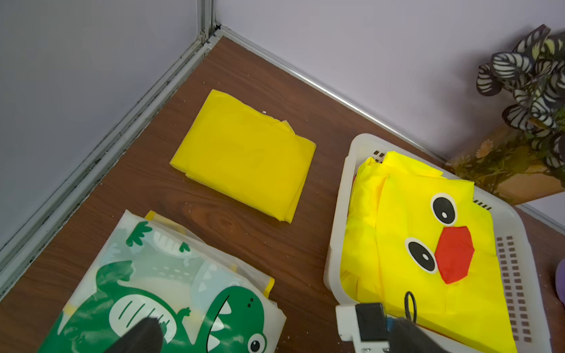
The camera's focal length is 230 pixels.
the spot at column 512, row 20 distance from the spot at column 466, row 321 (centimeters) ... 44.4
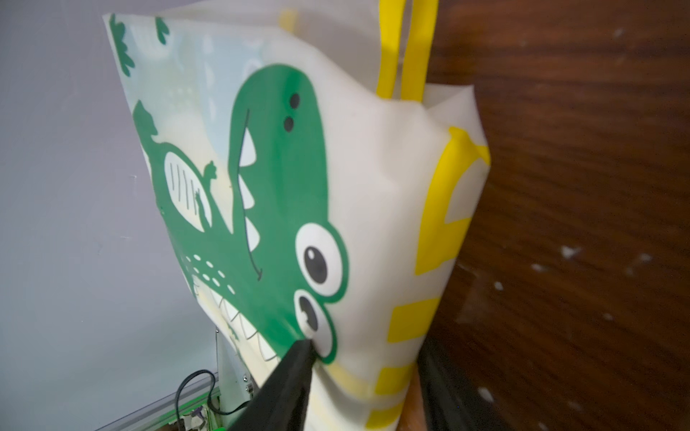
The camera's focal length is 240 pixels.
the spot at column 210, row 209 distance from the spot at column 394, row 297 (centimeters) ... 10.8
